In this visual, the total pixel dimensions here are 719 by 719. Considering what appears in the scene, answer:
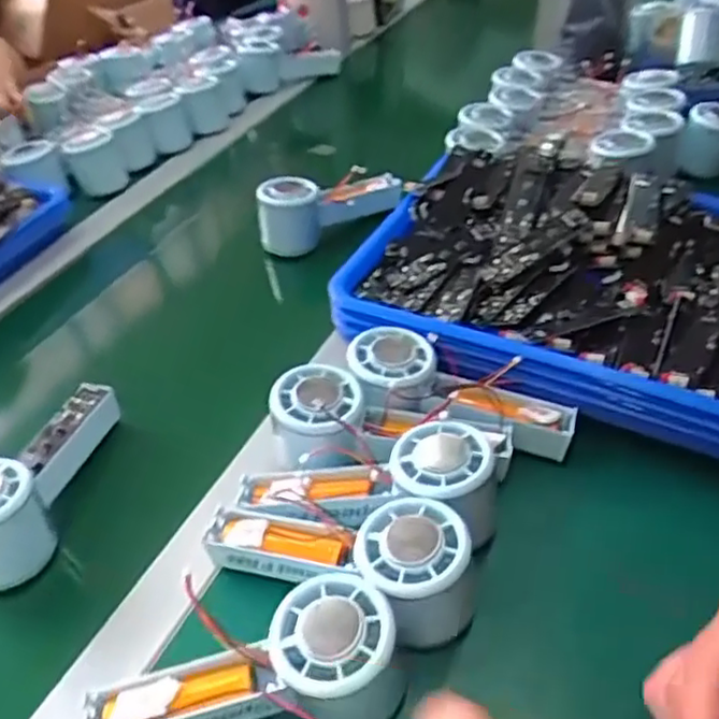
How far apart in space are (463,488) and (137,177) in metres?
0.64

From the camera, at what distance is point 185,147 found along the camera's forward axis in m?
0.89

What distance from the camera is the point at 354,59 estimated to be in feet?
3.71

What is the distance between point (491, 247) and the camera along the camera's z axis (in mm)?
550

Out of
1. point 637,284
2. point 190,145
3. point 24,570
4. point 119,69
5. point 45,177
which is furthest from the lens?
point 119,69

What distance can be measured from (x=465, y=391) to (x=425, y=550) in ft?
0.46

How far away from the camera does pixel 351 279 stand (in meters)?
0.54

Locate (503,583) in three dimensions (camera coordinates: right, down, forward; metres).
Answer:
(0.087, 0.134, 0.423)

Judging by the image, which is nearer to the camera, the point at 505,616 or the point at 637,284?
the point at 505,616

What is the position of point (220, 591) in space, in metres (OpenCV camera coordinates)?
(-0.082, 0.138, 0.416)

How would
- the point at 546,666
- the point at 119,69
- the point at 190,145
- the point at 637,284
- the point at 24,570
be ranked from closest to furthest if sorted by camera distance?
the point at 546,666, the point at 24,570, the point at 637,284, the point at 190,145, the point at 119,69

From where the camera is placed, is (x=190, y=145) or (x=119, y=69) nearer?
(x=190, y=145)

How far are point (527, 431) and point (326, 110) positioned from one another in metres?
0.87

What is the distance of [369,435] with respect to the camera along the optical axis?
44.5cm

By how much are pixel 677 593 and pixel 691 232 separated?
10.72 inches

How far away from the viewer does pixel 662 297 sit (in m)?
0.52

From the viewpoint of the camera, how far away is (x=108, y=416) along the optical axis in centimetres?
50.4

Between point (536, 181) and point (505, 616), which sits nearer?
point (505, 616)

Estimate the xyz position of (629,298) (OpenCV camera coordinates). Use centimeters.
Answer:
(19.3, -4.4, 50.5)

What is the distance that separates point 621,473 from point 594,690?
13.8 cm

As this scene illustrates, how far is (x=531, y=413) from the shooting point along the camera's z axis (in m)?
0.46

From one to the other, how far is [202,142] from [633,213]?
23.13 inches

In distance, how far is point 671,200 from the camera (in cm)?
56.0
